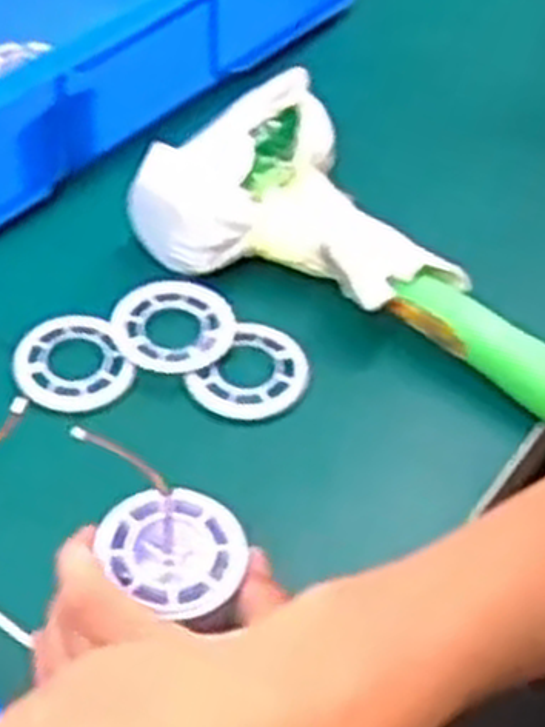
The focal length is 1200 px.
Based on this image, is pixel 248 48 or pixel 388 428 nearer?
pixel 388 428

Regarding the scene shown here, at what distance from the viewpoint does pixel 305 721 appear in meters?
0.36

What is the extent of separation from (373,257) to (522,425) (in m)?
0.11

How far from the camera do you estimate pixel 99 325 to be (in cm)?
58.6

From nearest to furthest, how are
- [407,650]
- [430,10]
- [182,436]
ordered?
[407,650], [182,436], [430,10]

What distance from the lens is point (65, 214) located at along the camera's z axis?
653mm

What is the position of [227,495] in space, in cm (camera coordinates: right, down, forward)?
(-2.2, 6.2, 56.5)

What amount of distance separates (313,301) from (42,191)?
16.4 cm

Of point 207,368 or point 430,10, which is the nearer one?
point 207,368

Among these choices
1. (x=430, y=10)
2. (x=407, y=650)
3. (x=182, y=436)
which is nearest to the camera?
(x=407, y=650)

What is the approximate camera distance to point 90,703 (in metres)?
0.36

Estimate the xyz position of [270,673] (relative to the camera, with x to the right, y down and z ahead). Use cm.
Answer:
(-0.1, 9.4, 36.8)

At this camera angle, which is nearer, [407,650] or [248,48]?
[407,650]

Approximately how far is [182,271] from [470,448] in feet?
0.55

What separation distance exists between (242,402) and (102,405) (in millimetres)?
66

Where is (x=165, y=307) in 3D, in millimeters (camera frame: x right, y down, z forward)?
(-54, -28, 592)

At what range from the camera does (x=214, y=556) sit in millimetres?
453

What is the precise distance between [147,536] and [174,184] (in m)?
0.20

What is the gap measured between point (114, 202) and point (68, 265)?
4.6 cm

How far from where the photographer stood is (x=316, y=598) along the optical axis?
15.32 inches

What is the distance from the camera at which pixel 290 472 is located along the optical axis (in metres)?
0.57

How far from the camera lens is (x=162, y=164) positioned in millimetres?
592

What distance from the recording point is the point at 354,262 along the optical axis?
0.59 meters
